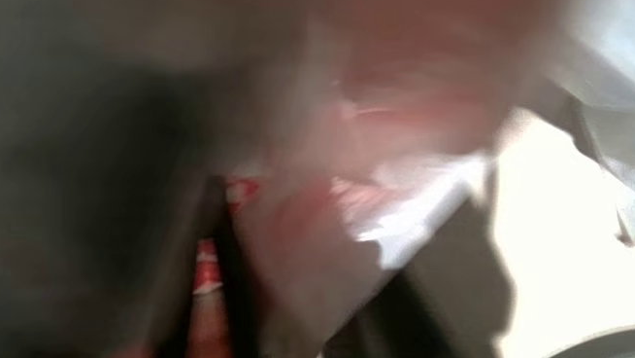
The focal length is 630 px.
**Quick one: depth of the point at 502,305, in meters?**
0.390 m

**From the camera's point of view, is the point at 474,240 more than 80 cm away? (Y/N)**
N

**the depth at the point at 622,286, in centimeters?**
39.7 cm

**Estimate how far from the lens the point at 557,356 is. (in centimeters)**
40.8 cm

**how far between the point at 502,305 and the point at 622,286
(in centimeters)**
7.2 cm

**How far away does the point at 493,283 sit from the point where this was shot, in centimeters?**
38.5 cm

